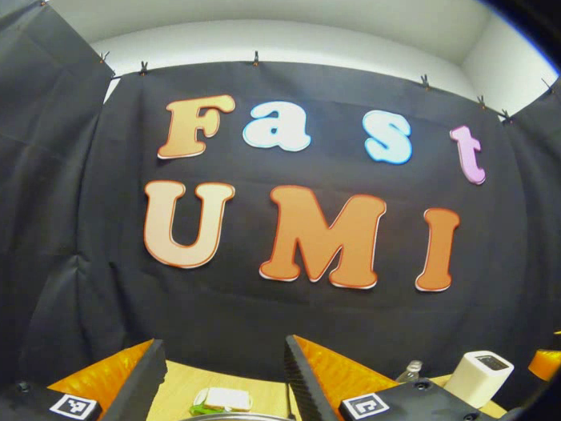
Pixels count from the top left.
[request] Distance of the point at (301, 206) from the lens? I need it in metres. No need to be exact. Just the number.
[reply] 0.68
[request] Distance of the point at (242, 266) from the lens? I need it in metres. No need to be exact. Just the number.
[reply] 0.69
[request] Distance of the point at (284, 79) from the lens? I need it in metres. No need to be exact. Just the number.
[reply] 0.78
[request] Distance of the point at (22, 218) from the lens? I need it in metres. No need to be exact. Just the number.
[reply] 0.48
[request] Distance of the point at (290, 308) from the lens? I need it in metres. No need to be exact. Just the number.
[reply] 0.68
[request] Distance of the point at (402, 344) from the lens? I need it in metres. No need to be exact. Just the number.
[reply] 0.63
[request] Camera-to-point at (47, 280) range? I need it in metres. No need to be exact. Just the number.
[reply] 0.56
